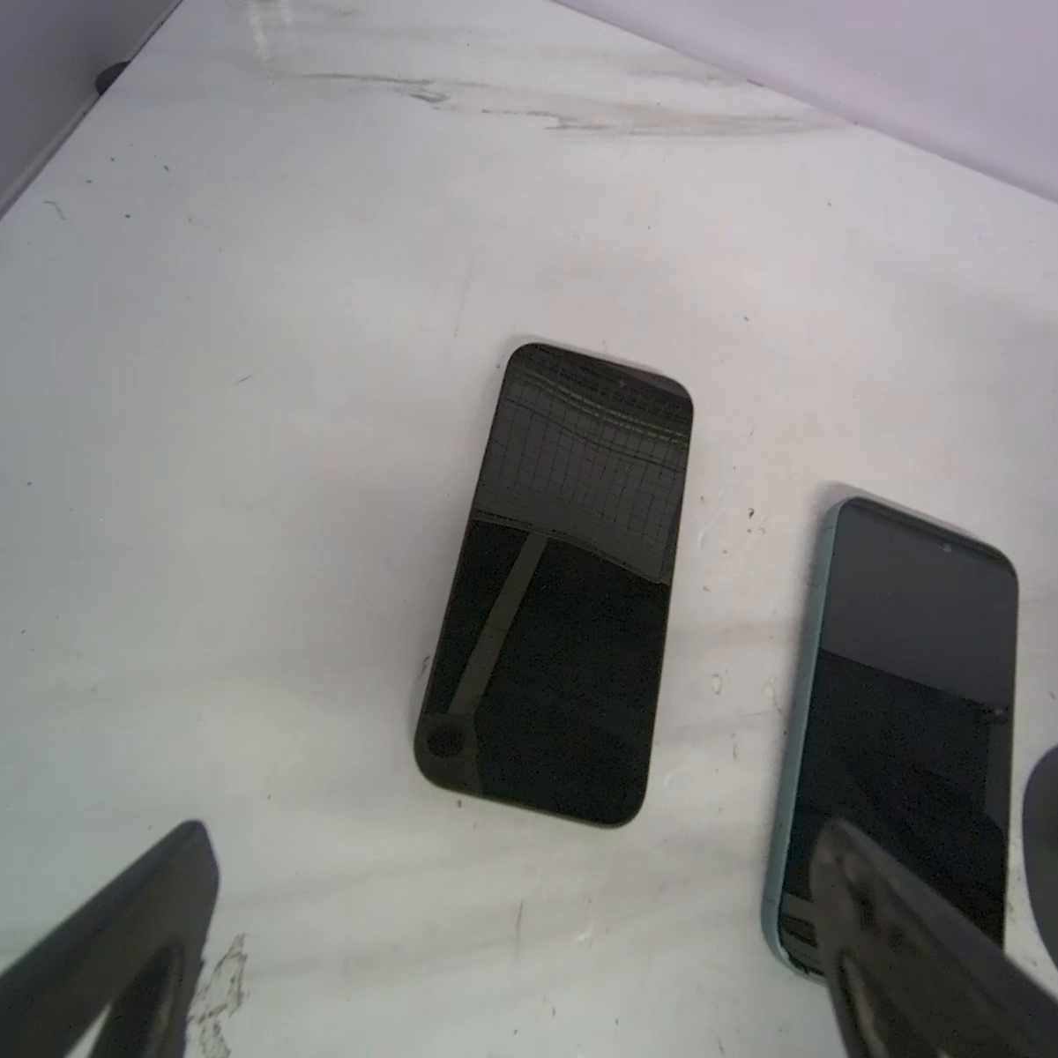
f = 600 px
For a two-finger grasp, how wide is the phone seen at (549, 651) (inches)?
approx. 2.9 in
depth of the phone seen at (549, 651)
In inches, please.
approx. 7.6 in
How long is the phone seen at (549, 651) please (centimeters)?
approx. 14.8 cm
